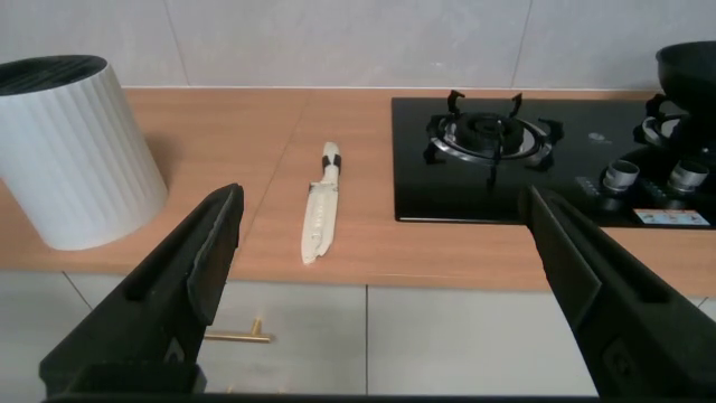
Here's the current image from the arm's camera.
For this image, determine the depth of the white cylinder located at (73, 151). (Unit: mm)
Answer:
391 millimeters
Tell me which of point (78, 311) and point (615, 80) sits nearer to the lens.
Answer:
Point (78, 311)
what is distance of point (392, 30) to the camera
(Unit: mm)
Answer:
785 millimeters
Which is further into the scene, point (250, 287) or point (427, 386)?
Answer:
Point (427, 386)
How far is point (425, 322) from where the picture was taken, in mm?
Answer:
486 millimeters
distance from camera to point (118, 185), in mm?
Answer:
444 millimeters
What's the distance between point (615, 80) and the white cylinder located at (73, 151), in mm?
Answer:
1037 millimeters
